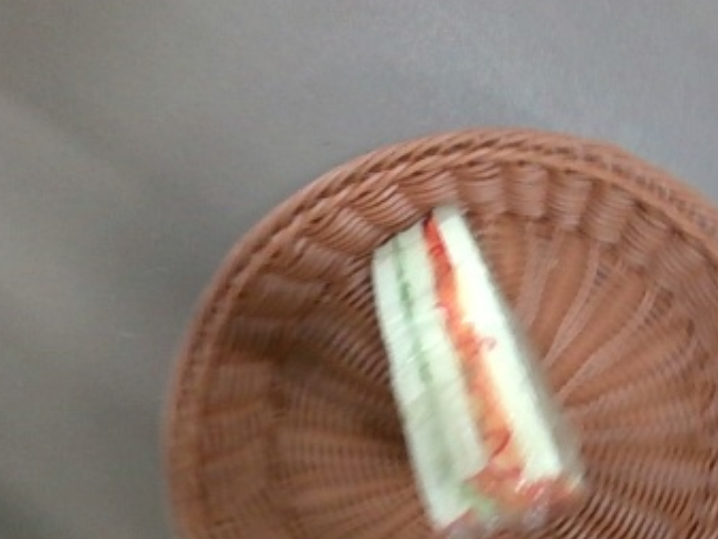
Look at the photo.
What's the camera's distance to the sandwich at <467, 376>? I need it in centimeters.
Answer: 30.8 cm
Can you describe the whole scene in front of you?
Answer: A round, reddish-brown woven basket sits on a plain grey surface, partly cut off by the edges of the view. Inside it is a single sandwich wedge with white bread and layers of red and green filling. The image is a little blurry.
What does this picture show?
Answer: A wedge-shaped sandwich with red and green fillings lies in a round reddish-brown wicker basket on a grey surface.
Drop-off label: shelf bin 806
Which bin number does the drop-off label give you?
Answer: Bin 806
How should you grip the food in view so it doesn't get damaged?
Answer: Gently, without squashing it.
